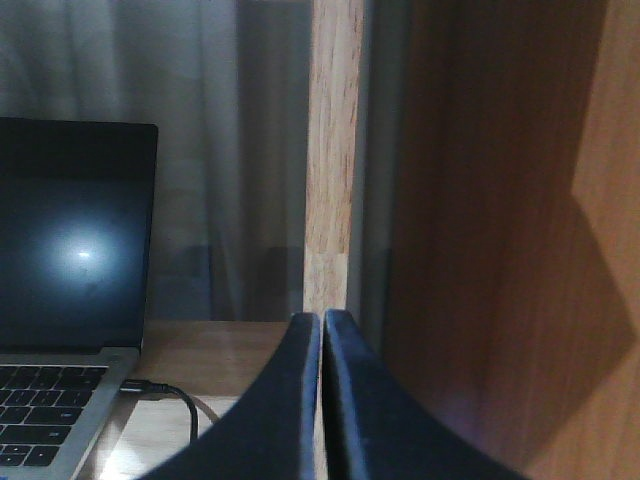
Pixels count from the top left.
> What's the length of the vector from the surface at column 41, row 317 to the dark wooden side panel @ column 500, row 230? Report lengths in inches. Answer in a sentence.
The distance of the surface at column 41, row 317 from the dark wooden side panel @ column 500, row 230 is about 16.3 inches.
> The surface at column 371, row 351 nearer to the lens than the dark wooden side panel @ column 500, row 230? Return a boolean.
true
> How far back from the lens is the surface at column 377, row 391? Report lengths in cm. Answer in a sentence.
The surface at column 377, row 391 has a depth from the camera of 8.1 centimeters.
